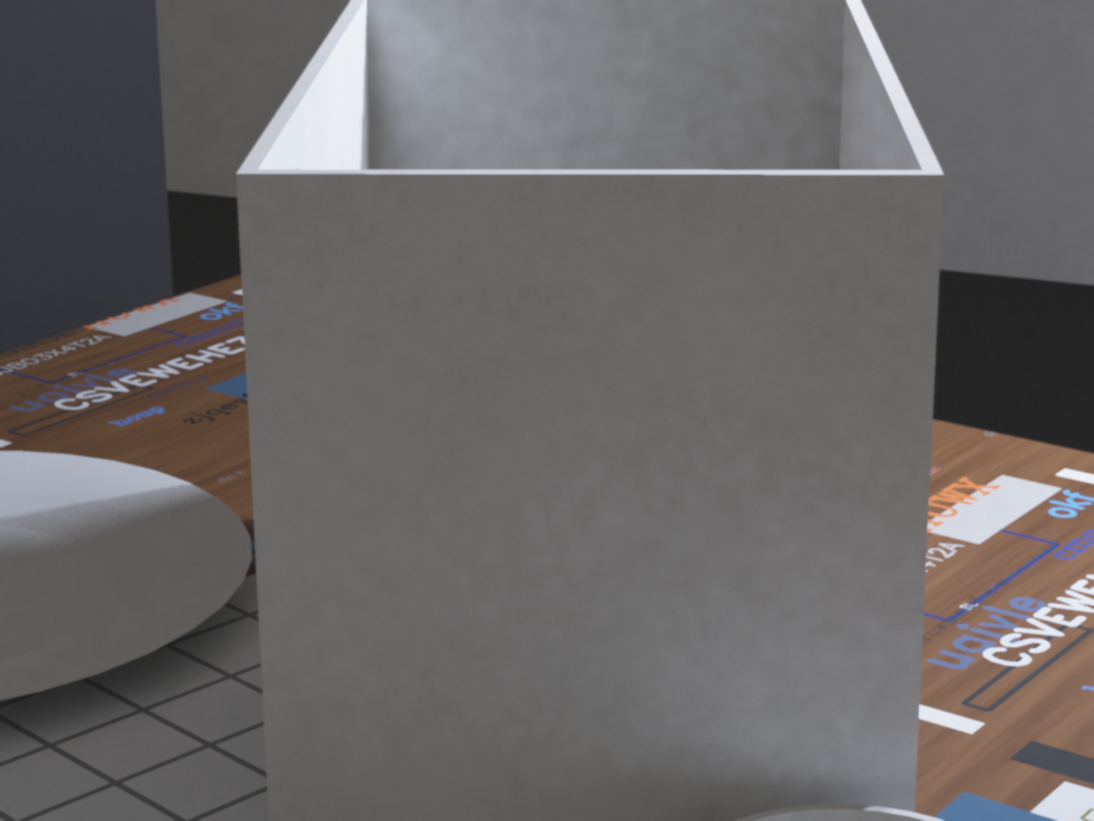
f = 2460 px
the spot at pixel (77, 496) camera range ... 104.2 centimeters.
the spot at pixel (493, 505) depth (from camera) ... 73.1 centimeters.
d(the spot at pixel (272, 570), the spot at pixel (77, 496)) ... 32.4 centimeters.
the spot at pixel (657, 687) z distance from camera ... 74.8 centimeters.
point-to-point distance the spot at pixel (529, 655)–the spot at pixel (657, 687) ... 4.0 centimeters.
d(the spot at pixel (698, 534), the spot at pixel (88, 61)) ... 75.3 centimeters.
